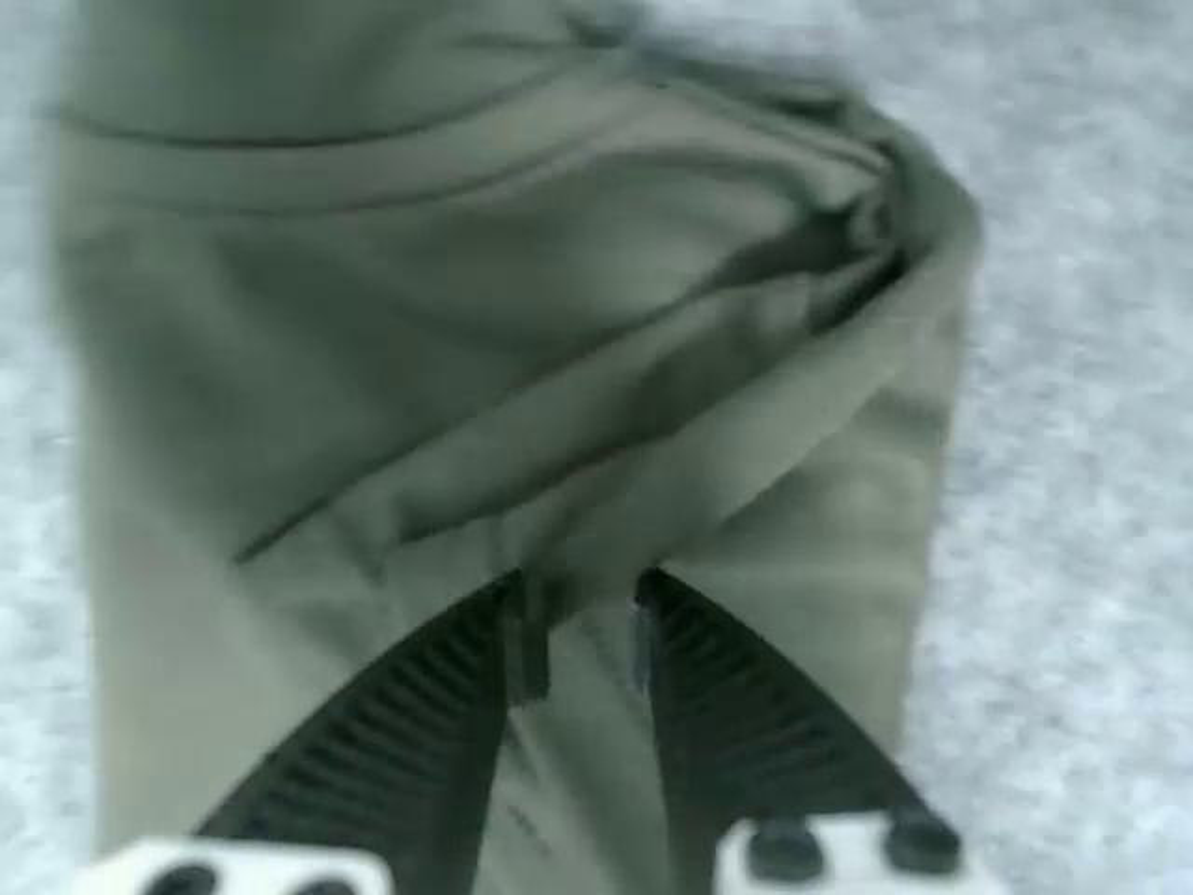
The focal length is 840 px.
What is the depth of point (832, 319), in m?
0.120
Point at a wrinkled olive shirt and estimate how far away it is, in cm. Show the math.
Location: (468, 336)
Opposite edges: (80, 438), (941, 454)
Span in the image = sqrt((941 - 80)^2 + (454 - 438)^2) = 861 px
Real span ≈ 13.5 cm
Distance from the camera = focal length * real span / span in the image = 840 * 13.5 / 861 = 13.2 cm
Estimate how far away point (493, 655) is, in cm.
11.4
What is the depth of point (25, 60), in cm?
12.5
